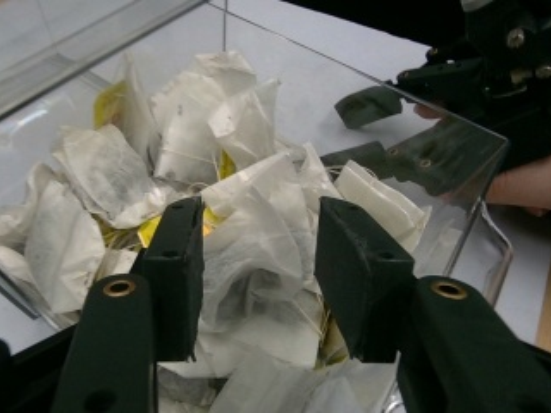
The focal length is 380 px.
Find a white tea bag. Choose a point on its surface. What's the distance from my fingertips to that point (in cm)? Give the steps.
Where the fingertips would meet: at (255, 231), depth ≈ 11.4 cm
White tea bag: at (121, 195), depth ≈ 15.9 cm
Ahead = object depth − fingertip depth = 15.9 − 11.4 = 4.5 cm
Right of the fingertips ≈ -5.3 cm
Down from the fingertips ≈ -1.2 cm
Distance = √(ahead² + right² + down²) = √(4.5² + (-5.3)² + (-1.2)²) = 7.1 cm
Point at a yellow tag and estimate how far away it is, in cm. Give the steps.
Position in the image: (109, 107)
Edges: (93, 104), (123, 104)
Apparent span = 123 − 93 = 30 px
True span ≈ 1.3 cm
Distance from the camera = focal length × true span ÷ apparent span = 380 × 1.3 ÷ 30 = 16.5 cm
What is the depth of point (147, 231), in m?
0.153
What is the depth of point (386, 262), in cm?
7.2
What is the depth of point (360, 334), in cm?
7.5
